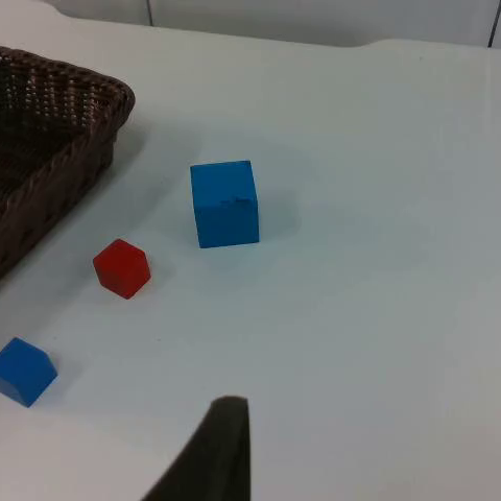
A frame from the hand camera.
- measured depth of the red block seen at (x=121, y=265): 47.2 centimetres
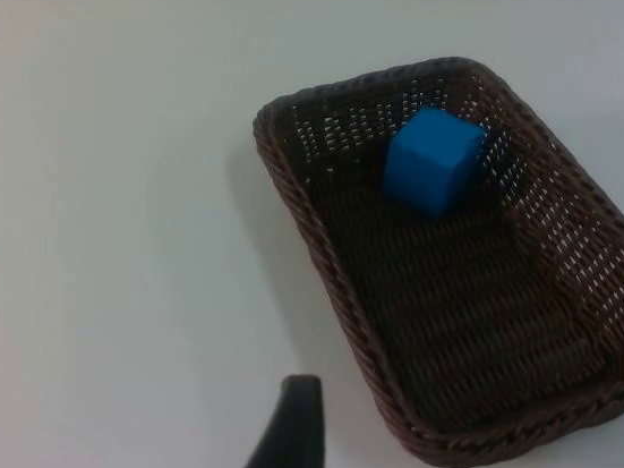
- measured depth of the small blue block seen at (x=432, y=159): 47.5 centimetres
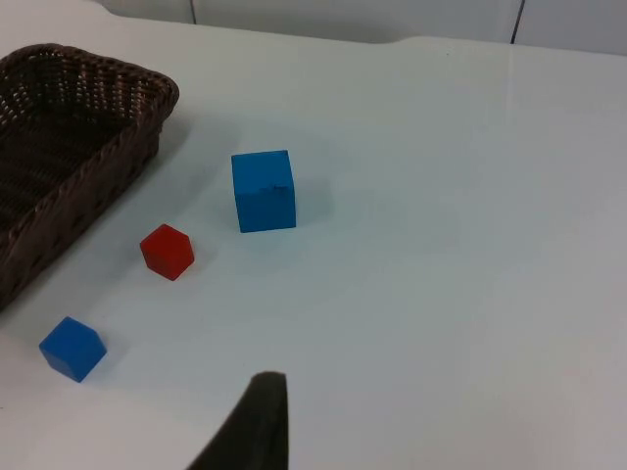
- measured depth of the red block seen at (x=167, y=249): 47.2 centimetres
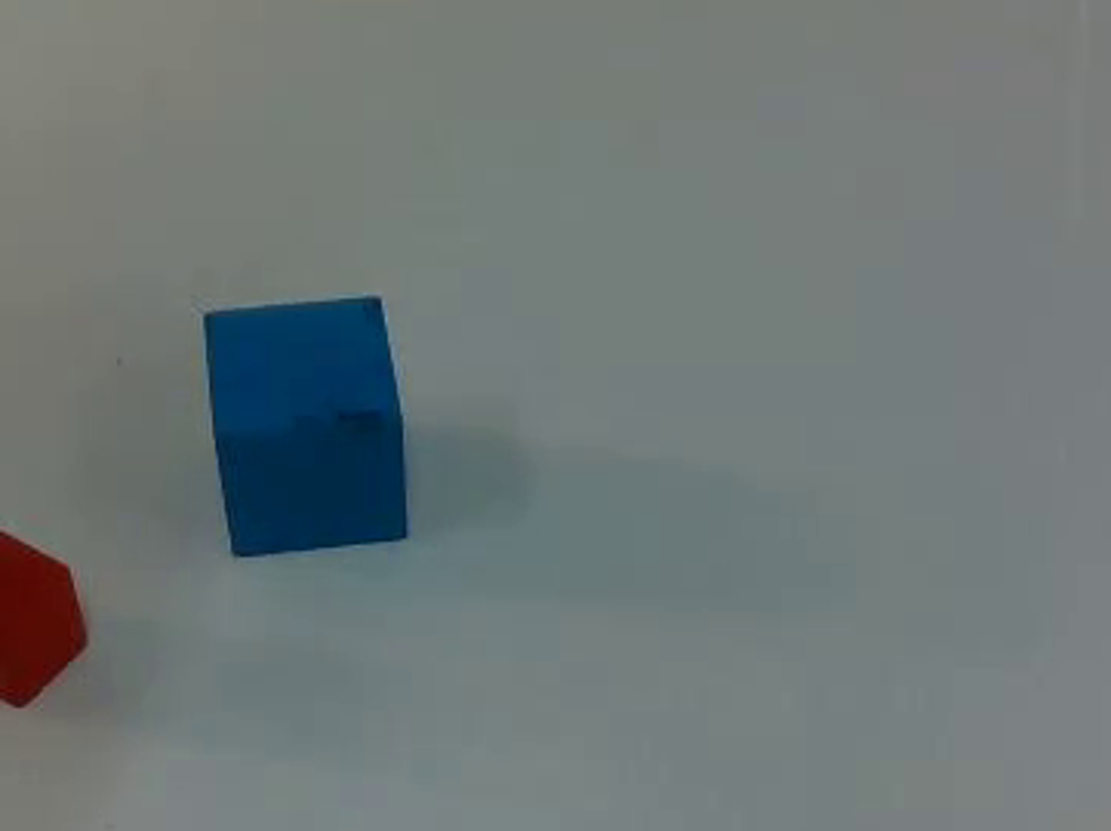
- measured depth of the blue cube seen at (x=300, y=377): 49.3 centimetres
